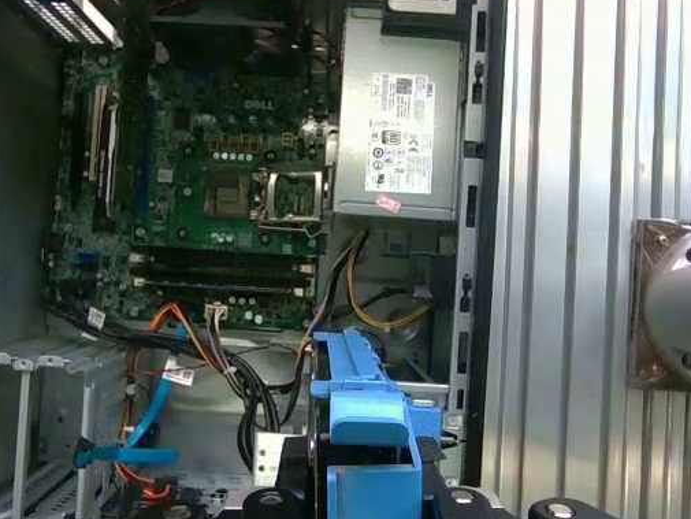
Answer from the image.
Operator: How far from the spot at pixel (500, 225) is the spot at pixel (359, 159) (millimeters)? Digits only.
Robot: 219
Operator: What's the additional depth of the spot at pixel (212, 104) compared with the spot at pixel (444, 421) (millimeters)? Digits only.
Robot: 144
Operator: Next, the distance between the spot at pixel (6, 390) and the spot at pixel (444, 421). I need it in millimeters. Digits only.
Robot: 344
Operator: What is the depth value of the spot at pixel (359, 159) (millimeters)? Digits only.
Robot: 352
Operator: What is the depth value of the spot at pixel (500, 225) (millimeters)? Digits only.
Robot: 520
